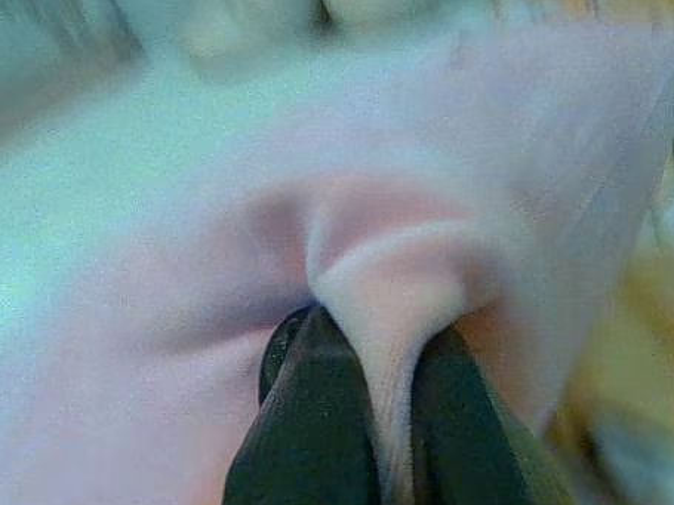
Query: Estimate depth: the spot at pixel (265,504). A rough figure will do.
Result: Maybe 2 in.
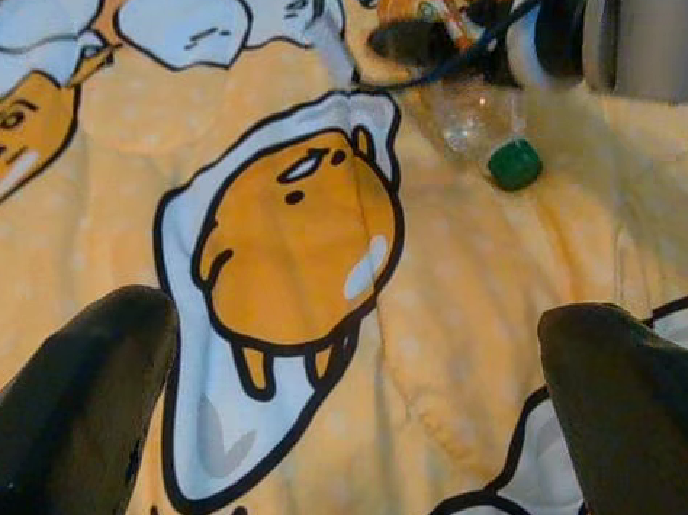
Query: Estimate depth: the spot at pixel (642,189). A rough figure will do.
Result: Maybe 14 in.
